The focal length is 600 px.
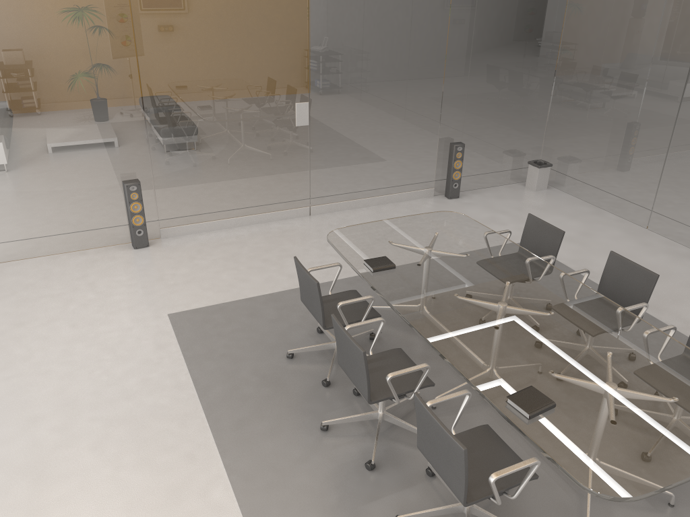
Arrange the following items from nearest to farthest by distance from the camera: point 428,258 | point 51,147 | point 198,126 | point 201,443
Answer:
point 201,443, point 428,258, point 51,147, point 198,126

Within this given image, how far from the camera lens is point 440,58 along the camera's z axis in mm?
6901

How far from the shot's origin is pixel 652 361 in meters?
3.33

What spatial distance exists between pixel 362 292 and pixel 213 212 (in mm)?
2088

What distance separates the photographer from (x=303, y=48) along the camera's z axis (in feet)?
20.3

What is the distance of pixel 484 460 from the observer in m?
3.04

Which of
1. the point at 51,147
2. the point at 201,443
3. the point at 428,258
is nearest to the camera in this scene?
the point at 201,443

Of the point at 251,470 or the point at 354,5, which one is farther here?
the point at 354,5

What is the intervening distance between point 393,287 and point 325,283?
159 cm

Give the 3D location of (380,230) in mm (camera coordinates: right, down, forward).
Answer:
(289, -229, 4884)

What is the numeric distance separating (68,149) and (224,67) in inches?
66.2

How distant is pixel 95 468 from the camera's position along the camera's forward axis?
350 cm

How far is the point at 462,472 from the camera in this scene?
269 centimetres

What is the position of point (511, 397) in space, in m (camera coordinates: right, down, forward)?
(0.83, 0.70, 2.99)

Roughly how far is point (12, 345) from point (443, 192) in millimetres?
5196

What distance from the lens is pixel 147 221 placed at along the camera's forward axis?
20.5ft

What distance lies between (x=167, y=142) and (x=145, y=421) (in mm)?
3108

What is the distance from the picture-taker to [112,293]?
5323 mm

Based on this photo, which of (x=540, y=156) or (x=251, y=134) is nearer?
(x=251, y=134)

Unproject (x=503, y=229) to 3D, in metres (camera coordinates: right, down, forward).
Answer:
(1.80, -0.33, 6.78)

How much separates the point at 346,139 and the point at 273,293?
2.32m

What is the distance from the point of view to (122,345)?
4618 millimetres

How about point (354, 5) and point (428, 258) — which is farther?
point (354, 5)
